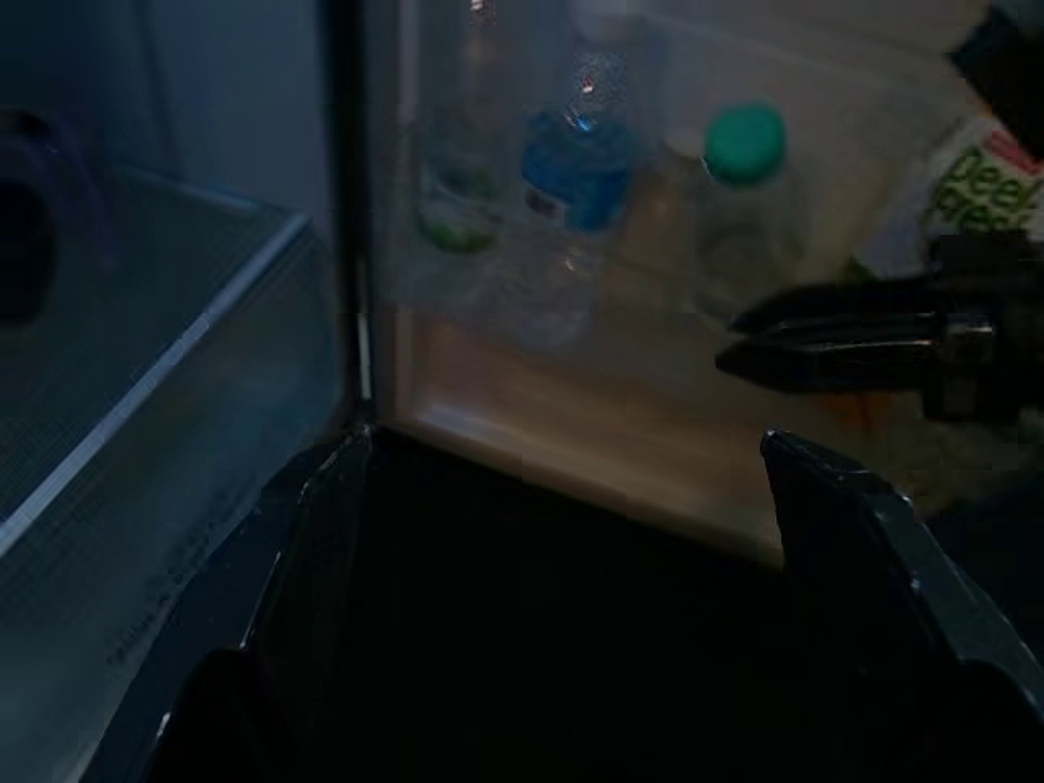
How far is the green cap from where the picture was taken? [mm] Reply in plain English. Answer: Roughly 263mm from the viewpoint.
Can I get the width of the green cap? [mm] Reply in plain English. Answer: Maybe 30mm.
